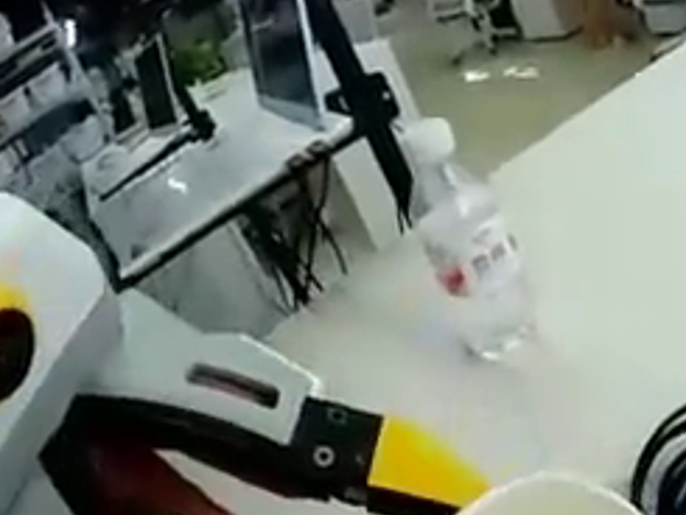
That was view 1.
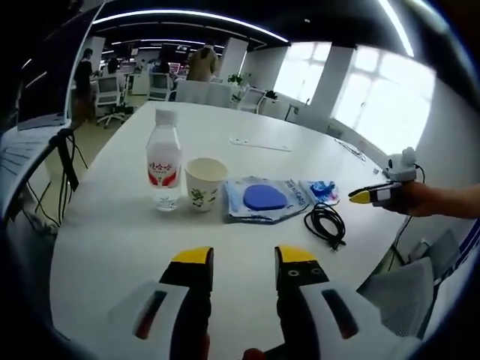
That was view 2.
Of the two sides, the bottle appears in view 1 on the right.
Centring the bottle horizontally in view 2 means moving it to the right.
